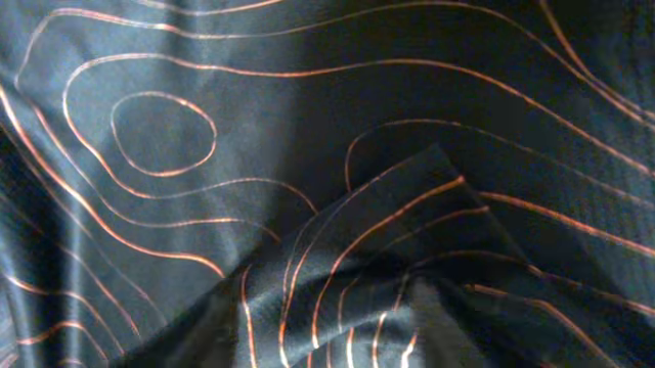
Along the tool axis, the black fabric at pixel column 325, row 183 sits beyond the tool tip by 2 cm.
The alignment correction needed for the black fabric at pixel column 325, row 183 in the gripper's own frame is 0 cm to the right and 3 cm up.
